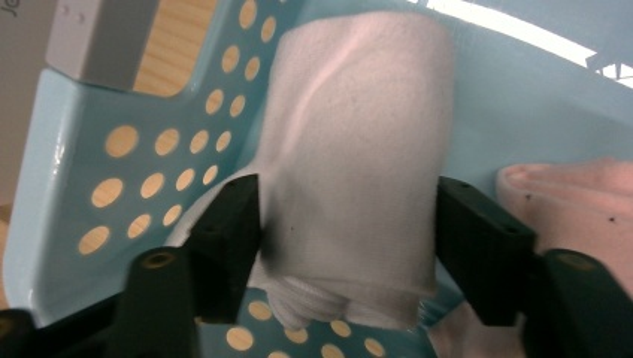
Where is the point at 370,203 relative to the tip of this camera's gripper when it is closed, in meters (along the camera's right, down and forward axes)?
(0.003, -0.001, -0.041)

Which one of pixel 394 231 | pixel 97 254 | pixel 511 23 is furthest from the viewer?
pixel 511 23

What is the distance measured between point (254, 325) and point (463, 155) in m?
0.099

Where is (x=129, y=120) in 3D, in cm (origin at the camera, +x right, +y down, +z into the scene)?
(-4.8, -1.5, 8.3)

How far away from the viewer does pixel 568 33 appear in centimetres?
11.3

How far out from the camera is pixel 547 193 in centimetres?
9.0

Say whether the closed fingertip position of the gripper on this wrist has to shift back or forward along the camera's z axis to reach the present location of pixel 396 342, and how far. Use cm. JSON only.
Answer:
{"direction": "forward", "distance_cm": 2.0}

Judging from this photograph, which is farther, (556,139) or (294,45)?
(556,139)

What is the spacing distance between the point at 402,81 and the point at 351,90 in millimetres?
12

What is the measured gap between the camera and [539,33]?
0.115 meters

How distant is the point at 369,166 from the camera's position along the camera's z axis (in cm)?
7.3

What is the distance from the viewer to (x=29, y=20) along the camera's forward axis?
0.353 feet

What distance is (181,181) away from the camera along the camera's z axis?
4.49 inches

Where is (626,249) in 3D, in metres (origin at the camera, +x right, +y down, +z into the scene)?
(0.075, 0.017, 0.078)

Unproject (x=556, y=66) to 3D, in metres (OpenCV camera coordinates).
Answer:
(0.086, -0.040, 0.116)

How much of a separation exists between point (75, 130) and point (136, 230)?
0.042 meters

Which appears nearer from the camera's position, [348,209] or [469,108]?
[348,209]

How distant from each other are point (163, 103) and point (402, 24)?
0.068m

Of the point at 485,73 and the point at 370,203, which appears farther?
the point at 485,73

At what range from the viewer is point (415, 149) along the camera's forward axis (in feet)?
0.243

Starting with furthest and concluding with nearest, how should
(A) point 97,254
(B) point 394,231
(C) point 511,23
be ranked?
1. (C) point 511,23
2. (A) point 97,254
3. (B) point 394,231

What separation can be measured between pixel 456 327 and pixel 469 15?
12.0 centimetres

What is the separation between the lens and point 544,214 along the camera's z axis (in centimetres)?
8.8

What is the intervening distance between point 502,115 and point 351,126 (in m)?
0.078

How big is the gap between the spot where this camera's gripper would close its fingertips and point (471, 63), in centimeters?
7.1

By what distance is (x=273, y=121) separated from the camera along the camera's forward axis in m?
0.091

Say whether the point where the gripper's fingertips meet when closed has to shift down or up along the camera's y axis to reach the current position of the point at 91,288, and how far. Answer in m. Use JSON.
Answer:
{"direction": "down", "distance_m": 0.025}
